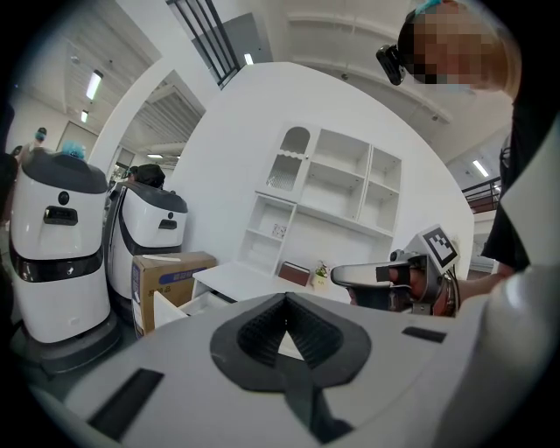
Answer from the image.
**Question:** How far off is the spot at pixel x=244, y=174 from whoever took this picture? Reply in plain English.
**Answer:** From where the picture was taken, the spot at pixel x=244, y=174 is about 116.2 centimetres away.

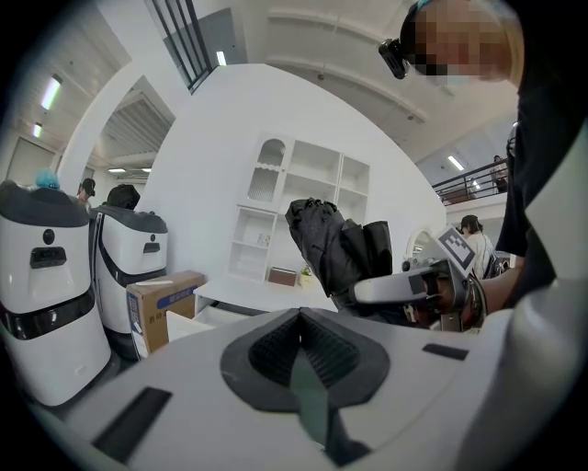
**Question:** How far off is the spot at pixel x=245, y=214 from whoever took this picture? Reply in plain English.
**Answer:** From where the picture was taken, the spot at pixel x=245, y=214 is about 108.4 centimetres away.

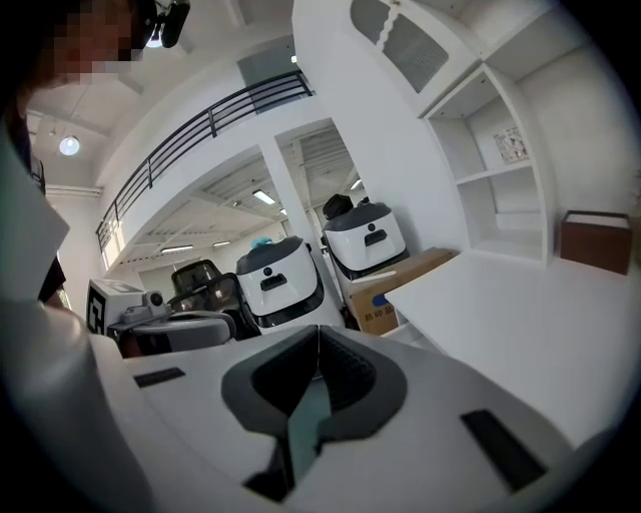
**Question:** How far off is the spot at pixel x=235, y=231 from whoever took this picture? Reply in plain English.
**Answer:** From where the picture was taken, the spot at pixel x=235, y=231 is about 522.9 centimetres away.

